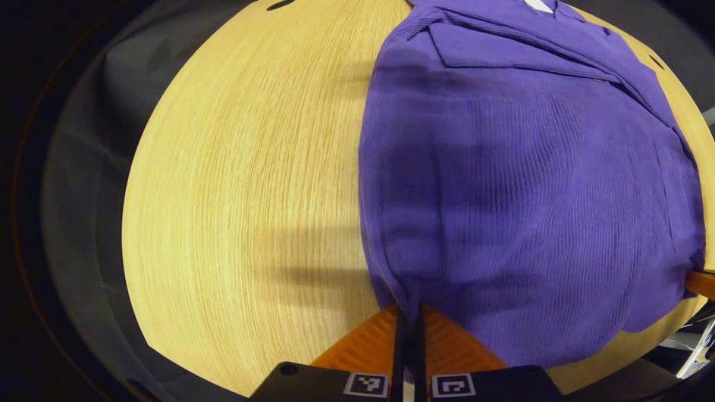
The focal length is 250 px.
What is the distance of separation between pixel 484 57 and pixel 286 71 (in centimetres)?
18.6

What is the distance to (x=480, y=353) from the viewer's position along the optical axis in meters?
0.07

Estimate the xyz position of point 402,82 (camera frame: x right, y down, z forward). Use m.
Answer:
(0.030, -0.105, 0.166)

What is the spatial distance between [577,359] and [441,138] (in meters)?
0.23

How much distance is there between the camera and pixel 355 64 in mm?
192

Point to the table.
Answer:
(240,185)

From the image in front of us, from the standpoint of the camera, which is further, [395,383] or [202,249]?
[202,249]

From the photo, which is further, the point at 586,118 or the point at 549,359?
the point at 586,118

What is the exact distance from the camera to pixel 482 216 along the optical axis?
0.13 m

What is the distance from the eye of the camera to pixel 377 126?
16.2cm

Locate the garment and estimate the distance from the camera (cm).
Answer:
[530,192], 12.4 cm

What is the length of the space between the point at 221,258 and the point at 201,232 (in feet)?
0.12

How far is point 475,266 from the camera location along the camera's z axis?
12.5 cm

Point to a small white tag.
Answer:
(533, 0)

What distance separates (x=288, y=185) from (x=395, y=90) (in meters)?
0.11

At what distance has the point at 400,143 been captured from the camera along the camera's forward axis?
0.512 feet

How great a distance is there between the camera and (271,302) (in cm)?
16.3

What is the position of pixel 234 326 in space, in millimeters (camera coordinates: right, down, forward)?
(-116, 120, 167)

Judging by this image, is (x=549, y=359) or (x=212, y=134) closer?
(x=549, y=359)

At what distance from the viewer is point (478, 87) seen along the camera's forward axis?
149mm
